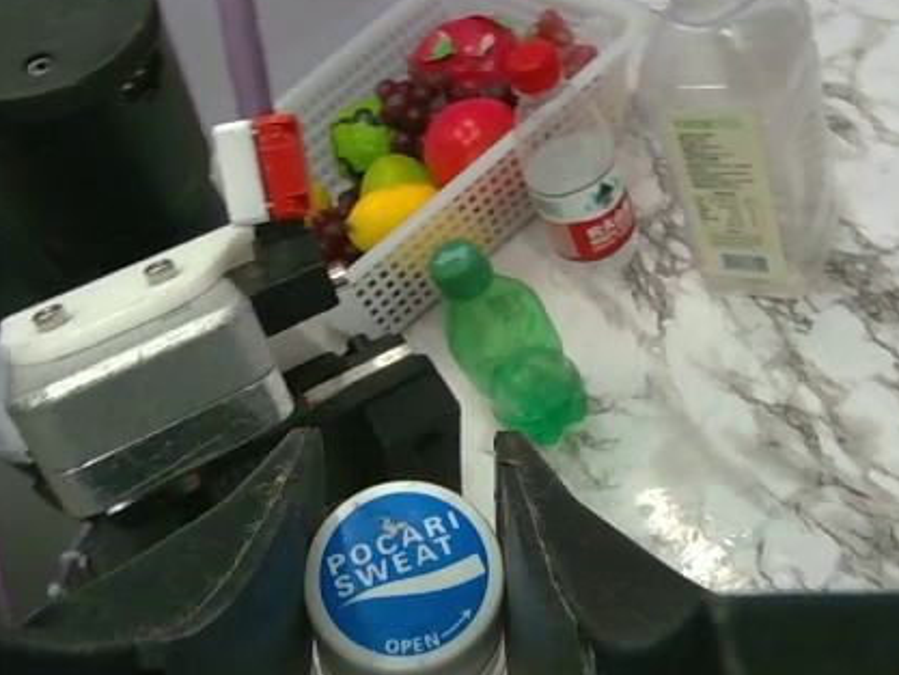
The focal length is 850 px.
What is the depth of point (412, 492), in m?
0.123
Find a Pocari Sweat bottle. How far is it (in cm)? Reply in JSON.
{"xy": [415, 622], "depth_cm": 11.2}
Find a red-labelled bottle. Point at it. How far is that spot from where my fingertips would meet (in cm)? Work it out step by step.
Where the fingertips would meet: pixel (413, 446), depth ≈ 14.9 cm
Red-labelled bottle: pixel (563, 141), depth ≈ 53.3 cm
Ahead = object depth − fingertip depth = 53.3 − 14.9 = 38.4 cm
Right of the fingertips ≈ 7.9 cm
Down from the fingertips ≈ -14.1 cm
Distance = √(ahead² + right² + down²) = √(38.4² + 7.9² + (-14.1)²) = 41.7 cm
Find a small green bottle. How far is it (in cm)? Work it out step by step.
Location: (501, 335)
Opposite edges: (462, 368), (546, 312)
Size in the image = √((546 − 462)² + (368 − 312)²) = 101 px
Actual size ≈ 5.8 cm
Distance from the camera = focal length × actual size ÷ size in the image = 850 × 5.8 ÷ 101 = 48.8 cm
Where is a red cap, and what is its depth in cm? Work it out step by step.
Location: (535, 61)
Opposite edges: (507, 66), (561, 66)
Size in the image = 561 − 507 = 54 px
Actual size ≈ 3.2 cm
Distance from the camera = focal length × actual size ÷ size in the image = 850 × 3.2 ÷ 54 = 50.4 cm
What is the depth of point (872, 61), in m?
0.633
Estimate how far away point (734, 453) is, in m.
0.492
